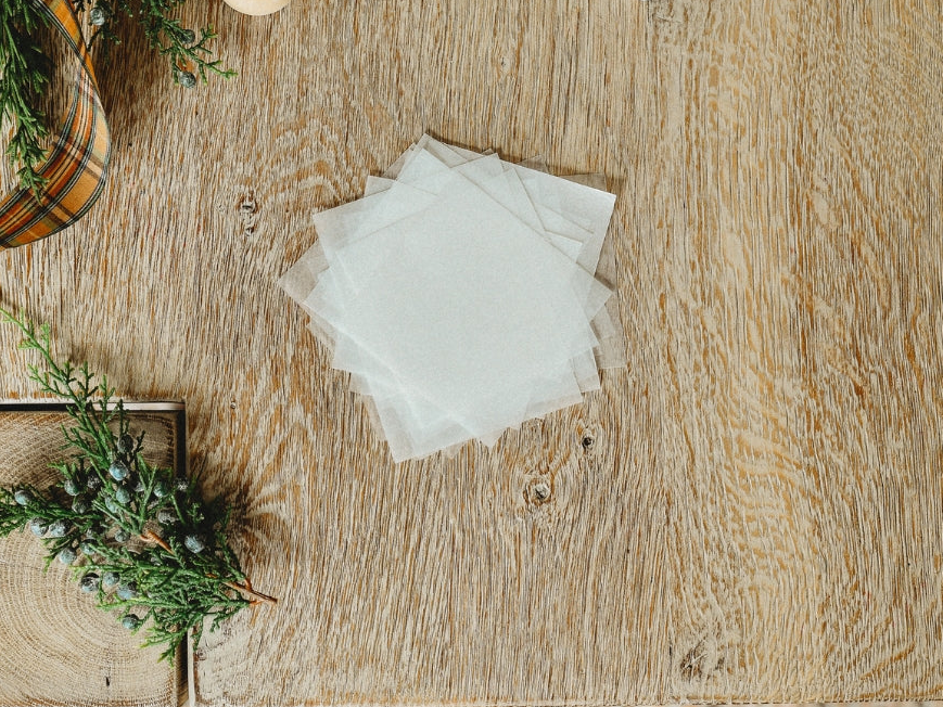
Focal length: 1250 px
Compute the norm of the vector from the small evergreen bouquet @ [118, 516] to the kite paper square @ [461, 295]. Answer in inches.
Approx. 6.7 inches

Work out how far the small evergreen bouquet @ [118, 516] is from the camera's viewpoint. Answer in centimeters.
Approx. 51.1 centimeters

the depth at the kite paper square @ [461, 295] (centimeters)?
Approx. 53.7 centimeters

